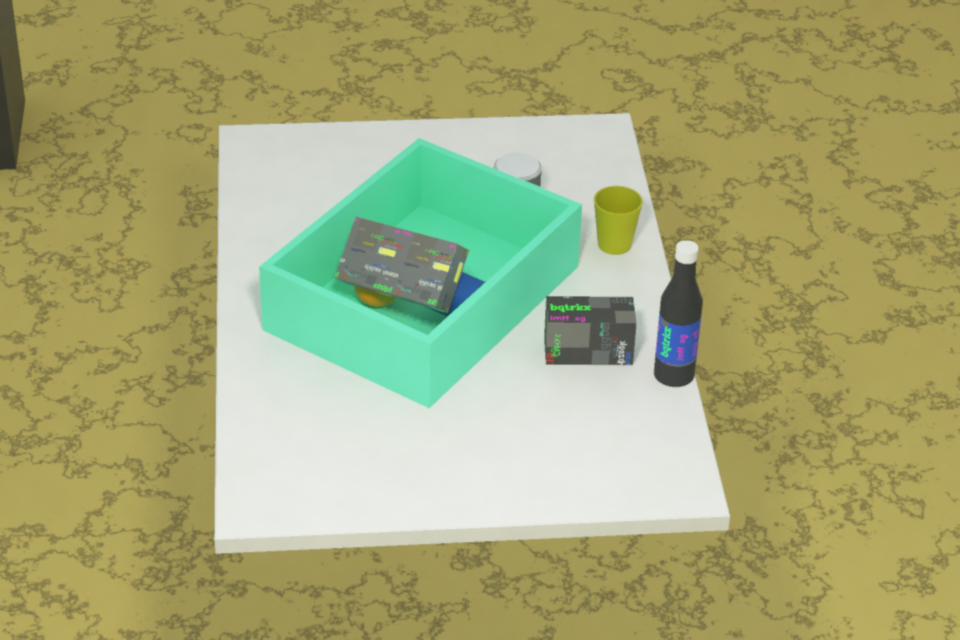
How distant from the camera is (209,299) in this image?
437.7cm

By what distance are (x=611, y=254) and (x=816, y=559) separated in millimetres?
820

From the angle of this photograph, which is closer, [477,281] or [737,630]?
[477,281]

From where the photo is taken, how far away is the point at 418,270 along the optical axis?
310.9cm

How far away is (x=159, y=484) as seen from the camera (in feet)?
12.99

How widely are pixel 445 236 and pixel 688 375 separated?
490mm

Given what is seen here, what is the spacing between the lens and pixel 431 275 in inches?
121.88

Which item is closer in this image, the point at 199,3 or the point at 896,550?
the point at 896,550

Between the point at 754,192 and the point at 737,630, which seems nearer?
the point at 737,630

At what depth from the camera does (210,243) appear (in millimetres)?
4520

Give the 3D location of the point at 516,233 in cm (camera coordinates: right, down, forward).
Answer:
(5.6, -13.4, 335.2)

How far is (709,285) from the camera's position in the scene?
4.45 metres

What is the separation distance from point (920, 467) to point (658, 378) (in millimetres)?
1091

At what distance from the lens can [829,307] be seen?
440.3 cm

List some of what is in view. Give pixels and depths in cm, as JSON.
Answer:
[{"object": "cup", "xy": [616, 218], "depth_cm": 330.2}, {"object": "bottle", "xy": [679, 321], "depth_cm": 304.4}]

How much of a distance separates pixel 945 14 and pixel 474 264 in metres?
2.37

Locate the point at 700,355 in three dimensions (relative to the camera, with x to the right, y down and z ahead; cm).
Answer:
(43.5, 7.0, 427.7)

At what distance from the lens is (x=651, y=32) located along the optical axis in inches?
204.74
